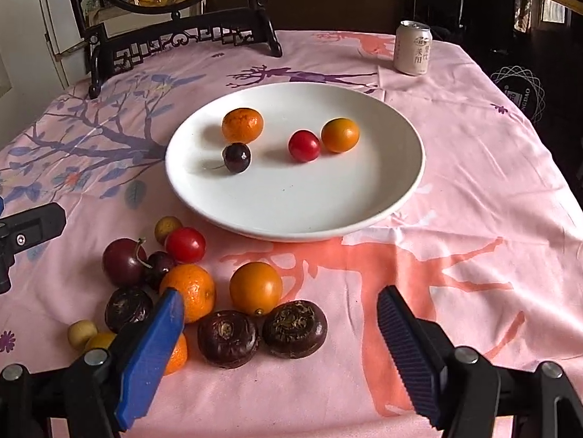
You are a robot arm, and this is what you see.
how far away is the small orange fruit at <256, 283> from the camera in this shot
Around 20.5 cm.
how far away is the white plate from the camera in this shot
Around 29.0 cm.
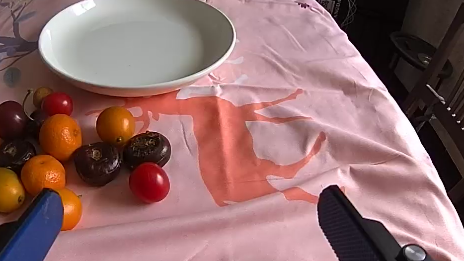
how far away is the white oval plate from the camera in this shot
Around 40.0 cm.
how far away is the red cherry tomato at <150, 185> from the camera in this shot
Around 22.6 cm.
